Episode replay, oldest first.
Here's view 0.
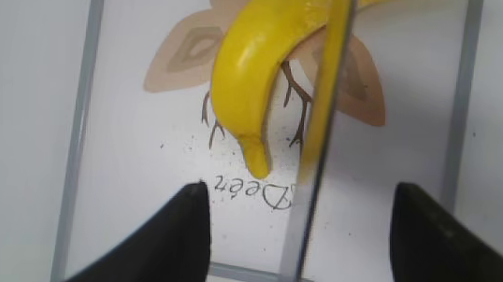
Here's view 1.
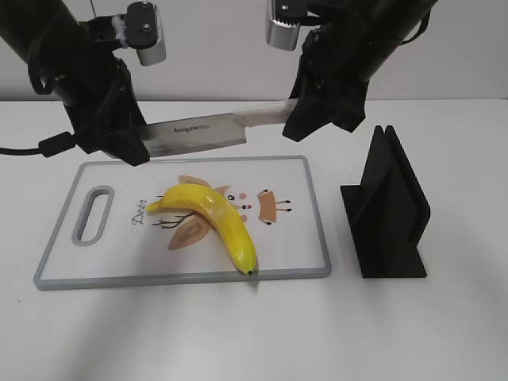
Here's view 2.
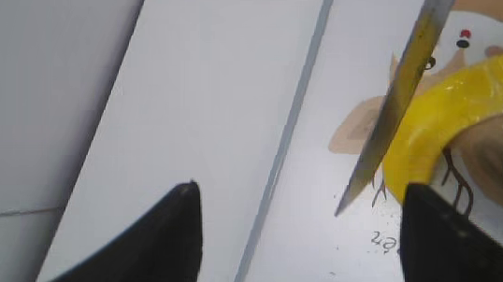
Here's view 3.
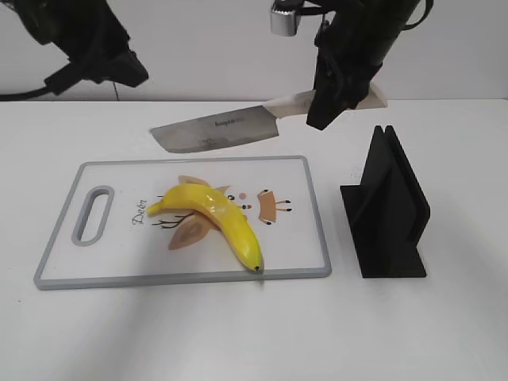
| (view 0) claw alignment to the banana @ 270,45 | 1.3cm left and 1.6cm up |
